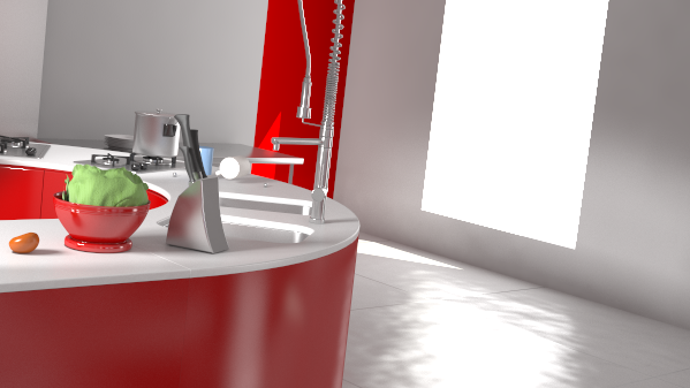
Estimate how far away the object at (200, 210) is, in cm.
256.3
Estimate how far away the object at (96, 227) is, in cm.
245.1
